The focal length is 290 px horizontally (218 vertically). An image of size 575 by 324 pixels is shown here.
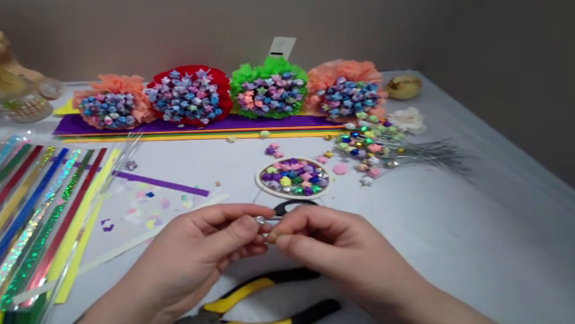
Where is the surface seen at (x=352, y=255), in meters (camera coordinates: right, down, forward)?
(0.039, 0.081, 0.217)

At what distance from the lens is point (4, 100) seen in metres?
0.332

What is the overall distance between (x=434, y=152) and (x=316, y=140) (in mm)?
159

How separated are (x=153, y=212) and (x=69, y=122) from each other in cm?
24.3

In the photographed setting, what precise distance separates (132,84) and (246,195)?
25.6 centimetres

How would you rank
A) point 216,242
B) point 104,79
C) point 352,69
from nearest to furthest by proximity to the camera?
point 216,242 < point 104,79 < point 352,69

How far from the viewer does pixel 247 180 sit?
37.2 centimetres

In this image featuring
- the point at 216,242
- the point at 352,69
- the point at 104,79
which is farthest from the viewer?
the point at 352,69

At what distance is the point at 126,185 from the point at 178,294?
0.203 metres

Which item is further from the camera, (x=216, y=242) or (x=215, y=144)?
(x=215, y=144)

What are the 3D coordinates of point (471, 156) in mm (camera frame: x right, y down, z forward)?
(242, -14, 462)

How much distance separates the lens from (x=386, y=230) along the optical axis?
0.358 metres

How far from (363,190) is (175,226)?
24.6 centimetres

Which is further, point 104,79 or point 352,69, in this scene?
point 352,69

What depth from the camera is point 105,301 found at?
0.625ft

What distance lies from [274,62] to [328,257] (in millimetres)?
338

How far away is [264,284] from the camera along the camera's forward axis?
0.930ft

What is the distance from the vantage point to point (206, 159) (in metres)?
0.383

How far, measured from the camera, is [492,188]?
0.435 metres

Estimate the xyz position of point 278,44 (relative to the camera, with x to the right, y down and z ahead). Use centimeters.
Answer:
(-1.6, -27.9, 48.7)

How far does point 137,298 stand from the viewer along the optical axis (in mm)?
190

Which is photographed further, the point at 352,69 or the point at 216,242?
the point at 352,69

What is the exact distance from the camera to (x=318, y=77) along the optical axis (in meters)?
0.425
